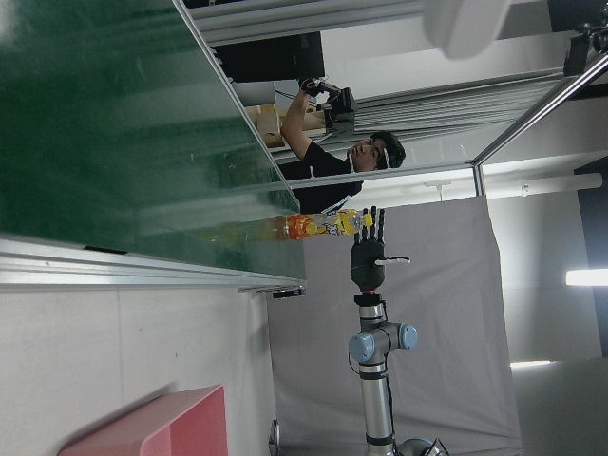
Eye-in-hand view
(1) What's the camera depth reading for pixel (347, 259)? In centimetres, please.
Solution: ~179.1 centimeters.
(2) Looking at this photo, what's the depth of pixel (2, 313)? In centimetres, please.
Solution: ~43.0 centimeters.
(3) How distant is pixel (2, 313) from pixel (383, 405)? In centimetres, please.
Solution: ~106.6 centimeters.
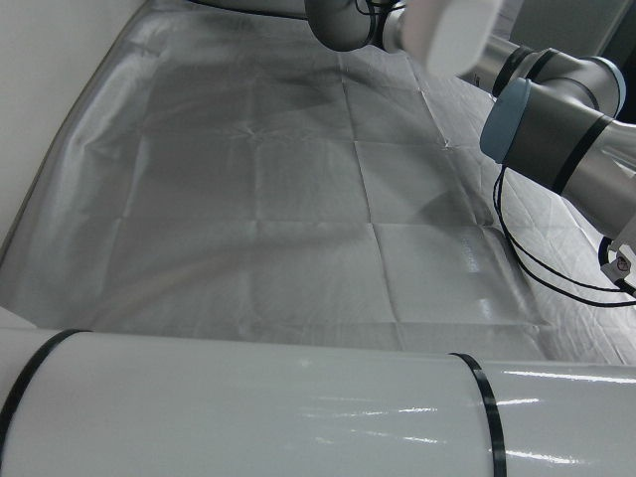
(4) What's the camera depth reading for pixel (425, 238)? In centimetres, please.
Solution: ~70.2 centimeters.
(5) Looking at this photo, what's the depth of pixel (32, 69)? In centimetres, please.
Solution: ~58.7 centimeters.
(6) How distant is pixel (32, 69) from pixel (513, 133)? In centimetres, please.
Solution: ~64.1 centimeters.
